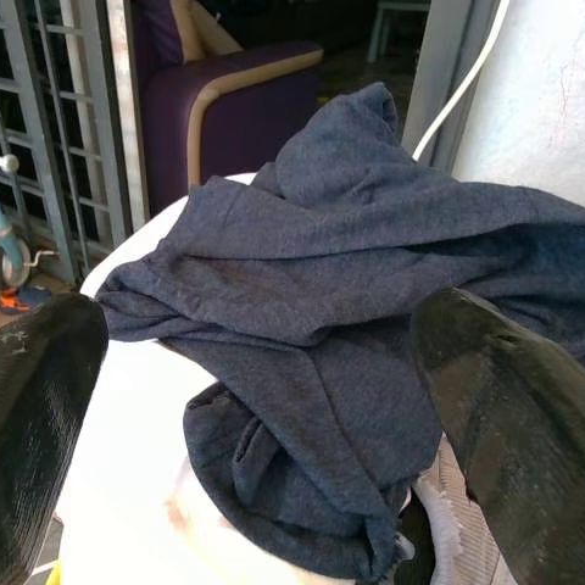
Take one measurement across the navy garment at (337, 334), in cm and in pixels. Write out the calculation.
Actual size ≈ 15.8 cm
Edge pixels: (195, 471), (494, 184)
Size in the image = √((494 - 195)² + (471 - 184)²) = 414 px
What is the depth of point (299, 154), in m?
0.275
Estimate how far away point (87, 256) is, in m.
1.242
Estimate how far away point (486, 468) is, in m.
0.077
